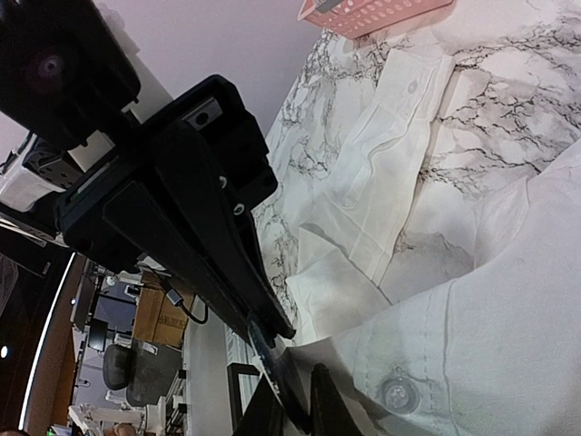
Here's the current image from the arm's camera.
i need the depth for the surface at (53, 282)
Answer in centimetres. Roughly 413.7 centimetres.
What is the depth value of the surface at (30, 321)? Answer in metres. I'd estimate 3.310 metres.
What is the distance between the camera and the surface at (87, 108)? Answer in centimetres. Roughly 7.4 centimetres from the viewpoint.
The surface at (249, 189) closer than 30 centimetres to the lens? Yes.
